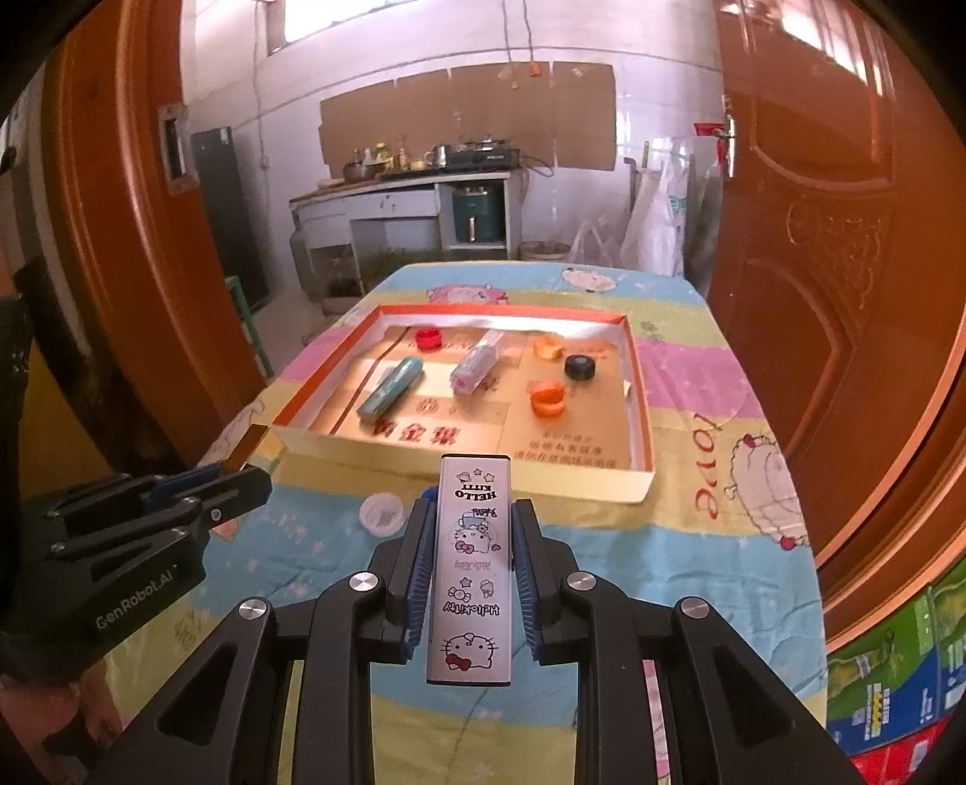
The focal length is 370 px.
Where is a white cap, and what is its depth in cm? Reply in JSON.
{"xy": [381, 512], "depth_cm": 24.0}
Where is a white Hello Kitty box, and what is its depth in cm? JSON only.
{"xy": [470, 568], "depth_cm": 10.6}
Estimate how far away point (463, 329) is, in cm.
43.2
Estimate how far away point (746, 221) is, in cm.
63.5
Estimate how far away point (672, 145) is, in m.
1.42
